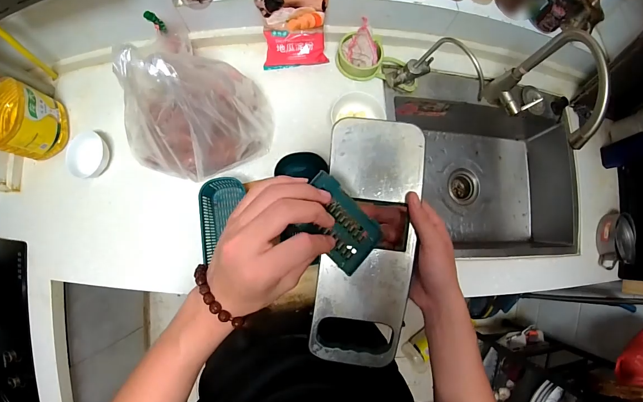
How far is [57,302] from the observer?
26.38 inches

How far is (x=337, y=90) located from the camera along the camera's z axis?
0.735 m

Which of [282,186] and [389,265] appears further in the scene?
[389,265]

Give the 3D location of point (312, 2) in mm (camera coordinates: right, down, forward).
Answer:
(-2, -387, 590)

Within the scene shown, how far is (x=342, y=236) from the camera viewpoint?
0.984ft

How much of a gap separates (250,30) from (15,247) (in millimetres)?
833

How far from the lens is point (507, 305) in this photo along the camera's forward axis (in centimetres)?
131.0

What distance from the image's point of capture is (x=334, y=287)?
38.6cm

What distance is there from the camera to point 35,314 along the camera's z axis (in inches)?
25.14

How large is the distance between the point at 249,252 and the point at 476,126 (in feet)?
3.527

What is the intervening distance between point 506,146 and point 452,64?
1.236 feet

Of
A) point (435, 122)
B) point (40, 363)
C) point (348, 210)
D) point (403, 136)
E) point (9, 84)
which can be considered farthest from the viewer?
point (435, 122)

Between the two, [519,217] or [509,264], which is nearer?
[509,264]

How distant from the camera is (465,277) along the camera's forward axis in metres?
0.742

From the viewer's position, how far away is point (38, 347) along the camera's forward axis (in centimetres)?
63.4

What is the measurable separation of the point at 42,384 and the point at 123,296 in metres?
0.401

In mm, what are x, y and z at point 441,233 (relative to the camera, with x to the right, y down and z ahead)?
(133, 34, 359)

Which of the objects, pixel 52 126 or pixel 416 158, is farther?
pixel 52 126

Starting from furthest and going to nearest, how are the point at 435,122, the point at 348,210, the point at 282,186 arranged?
the point at 435,122 > the point at 348,210 > the point at 282,186

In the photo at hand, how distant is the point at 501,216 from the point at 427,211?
29.16 inches

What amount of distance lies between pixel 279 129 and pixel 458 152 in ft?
1.821

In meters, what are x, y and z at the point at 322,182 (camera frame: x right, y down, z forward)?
(0.001, -0.016, 0.297)

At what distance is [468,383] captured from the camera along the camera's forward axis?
1.084ft
